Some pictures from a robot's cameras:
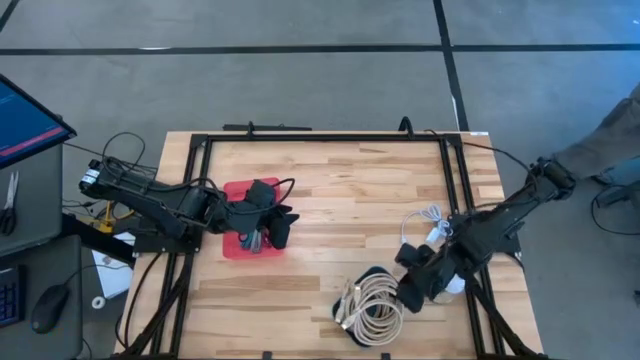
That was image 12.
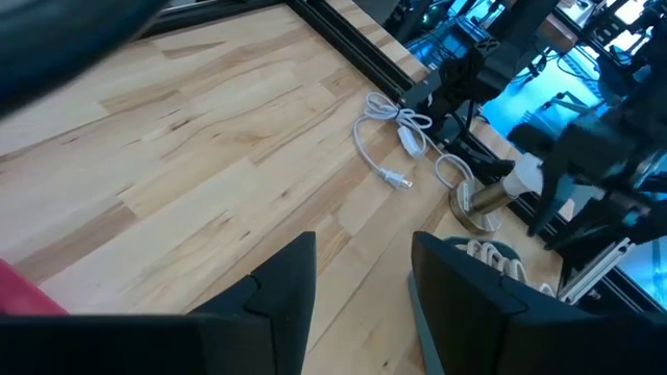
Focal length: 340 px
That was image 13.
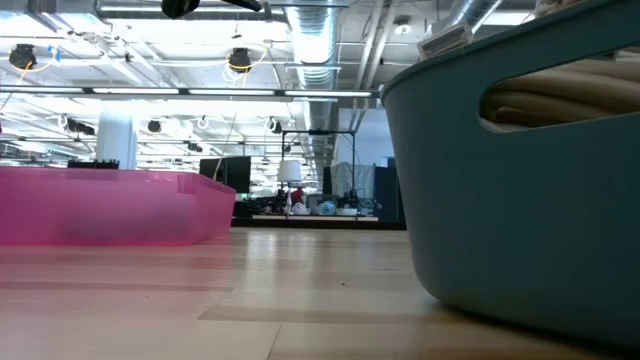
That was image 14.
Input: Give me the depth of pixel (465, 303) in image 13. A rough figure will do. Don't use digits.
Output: seven centimetres
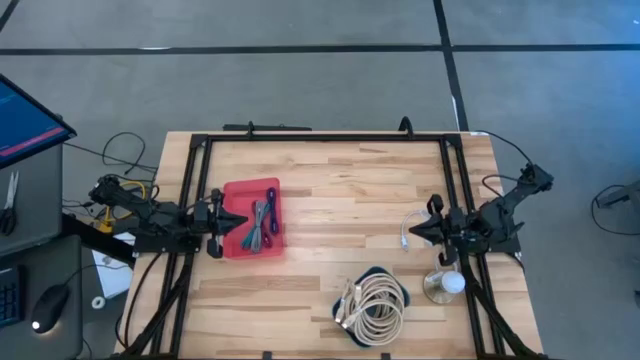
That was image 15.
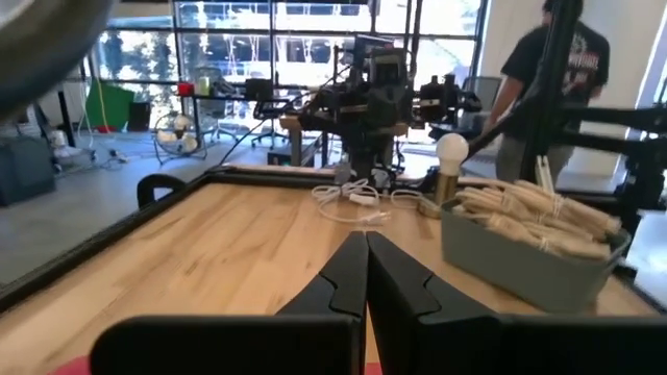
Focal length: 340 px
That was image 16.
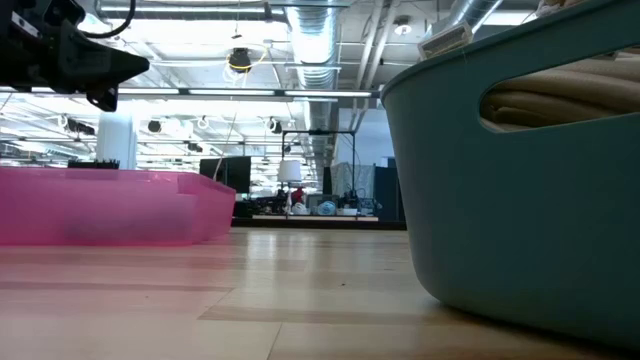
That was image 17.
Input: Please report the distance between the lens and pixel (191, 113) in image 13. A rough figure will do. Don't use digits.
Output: forty-four centimetres
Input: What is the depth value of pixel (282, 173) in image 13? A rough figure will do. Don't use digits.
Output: forty-five centimetres
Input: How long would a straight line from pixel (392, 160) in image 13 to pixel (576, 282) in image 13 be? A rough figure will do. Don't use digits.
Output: thirty-six centimetres
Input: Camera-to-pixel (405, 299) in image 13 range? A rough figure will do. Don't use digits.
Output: forty-three centimetres
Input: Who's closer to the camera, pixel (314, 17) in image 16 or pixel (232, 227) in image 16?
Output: pixel (232, 227) in image 16
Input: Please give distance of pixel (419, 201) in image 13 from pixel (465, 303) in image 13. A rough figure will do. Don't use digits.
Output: forty-eight centimetres
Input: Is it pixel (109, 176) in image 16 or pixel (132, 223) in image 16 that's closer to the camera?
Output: pixel (132, 223) in image 16
